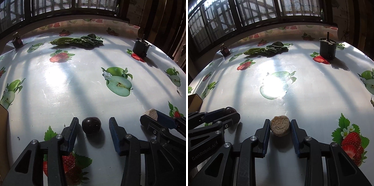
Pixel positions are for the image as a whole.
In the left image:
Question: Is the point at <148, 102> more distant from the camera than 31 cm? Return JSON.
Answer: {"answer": false}

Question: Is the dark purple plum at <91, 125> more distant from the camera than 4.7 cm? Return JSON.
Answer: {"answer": true}

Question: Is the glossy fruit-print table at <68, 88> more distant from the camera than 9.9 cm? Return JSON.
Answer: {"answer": true}

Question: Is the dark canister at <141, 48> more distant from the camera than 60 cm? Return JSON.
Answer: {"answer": false}

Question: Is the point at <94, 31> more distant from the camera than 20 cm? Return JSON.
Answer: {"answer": true}

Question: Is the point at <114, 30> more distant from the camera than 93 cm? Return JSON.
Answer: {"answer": false}

